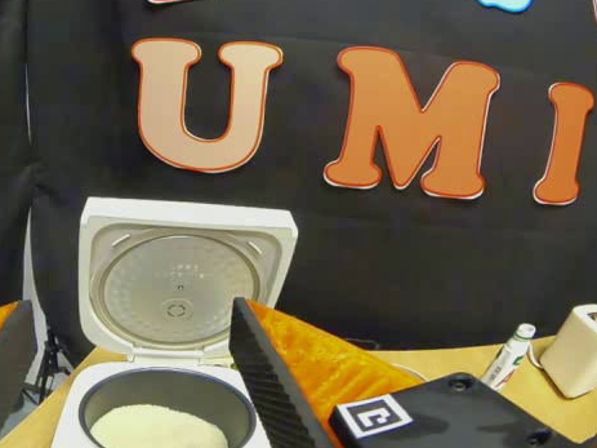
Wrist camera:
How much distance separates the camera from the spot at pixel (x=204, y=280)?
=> 47.6 cm from the camera.
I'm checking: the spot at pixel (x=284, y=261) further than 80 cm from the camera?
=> no
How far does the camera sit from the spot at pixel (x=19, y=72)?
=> It's about 76.2 cm away.
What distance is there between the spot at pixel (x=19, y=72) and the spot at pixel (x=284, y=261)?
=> About 83.9 cm.
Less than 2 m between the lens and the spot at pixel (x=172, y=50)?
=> yes
